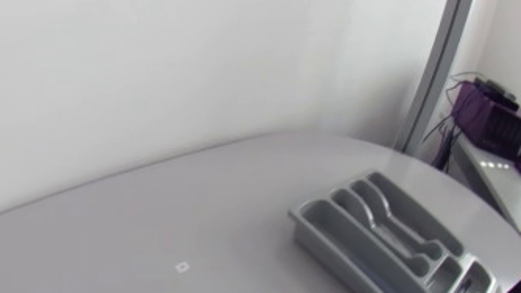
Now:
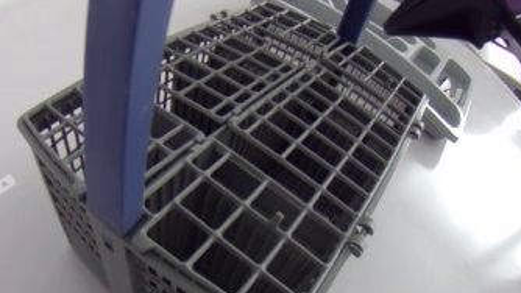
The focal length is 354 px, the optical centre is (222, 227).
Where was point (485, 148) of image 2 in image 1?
out of view
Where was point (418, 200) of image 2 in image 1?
out of view
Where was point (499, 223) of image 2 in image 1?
out of view
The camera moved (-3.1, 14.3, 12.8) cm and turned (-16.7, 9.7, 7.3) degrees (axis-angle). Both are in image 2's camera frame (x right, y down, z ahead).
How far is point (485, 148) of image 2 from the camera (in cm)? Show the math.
Match in image 1: out of view, so can't triangulate
Estimated depth: about 42.2 cm
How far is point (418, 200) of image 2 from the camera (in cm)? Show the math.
Match in image 1: out of view, so can't triangulate
Estimated depth: about 32.5 cm
